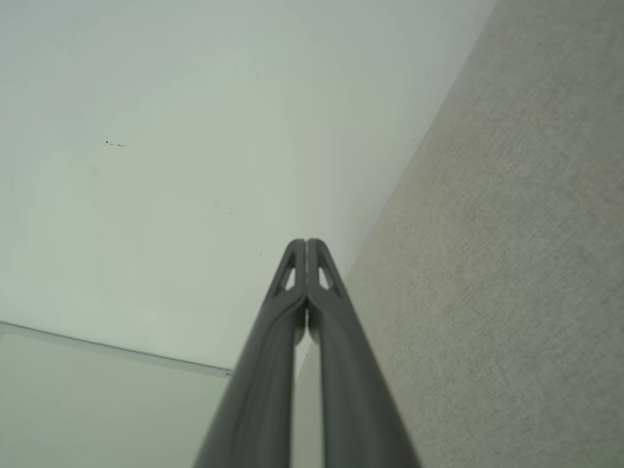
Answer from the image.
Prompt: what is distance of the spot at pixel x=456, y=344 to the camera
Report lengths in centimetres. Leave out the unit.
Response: 23.0

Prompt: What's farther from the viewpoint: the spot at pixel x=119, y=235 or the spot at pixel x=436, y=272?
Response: spot at pixel x=119, y=235

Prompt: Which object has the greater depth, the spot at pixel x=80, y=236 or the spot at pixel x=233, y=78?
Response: spot at pixel x=80, y=236

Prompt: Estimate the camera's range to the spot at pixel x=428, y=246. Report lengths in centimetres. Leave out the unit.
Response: 29.9

